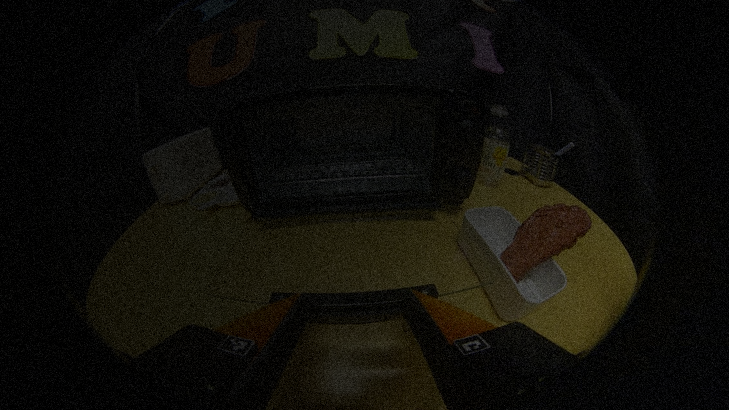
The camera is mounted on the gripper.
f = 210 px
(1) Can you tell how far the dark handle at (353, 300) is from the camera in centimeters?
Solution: Close to 14.1 centimetres.
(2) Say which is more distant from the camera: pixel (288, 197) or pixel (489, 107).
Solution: Looks like pixel (489, 107).
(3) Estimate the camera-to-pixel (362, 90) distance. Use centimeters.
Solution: About 18.7 centimetres from the camera.
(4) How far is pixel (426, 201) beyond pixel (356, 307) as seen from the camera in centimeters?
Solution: Pixel (426, 201) sits 14.7 centimetres further back.
